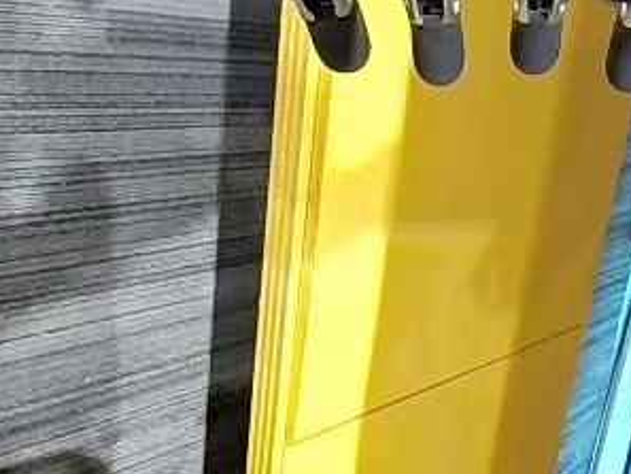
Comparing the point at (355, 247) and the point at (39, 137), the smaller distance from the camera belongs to the point at (355, 247).
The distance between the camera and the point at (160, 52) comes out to 60.2 centimeters.
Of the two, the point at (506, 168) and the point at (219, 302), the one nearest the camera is the point at (506, 168).
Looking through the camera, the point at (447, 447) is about 63.7 centimeters away.
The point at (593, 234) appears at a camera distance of 66.0 centimeters.
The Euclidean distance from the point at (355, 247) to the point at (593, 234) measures 30.9 centimeters.
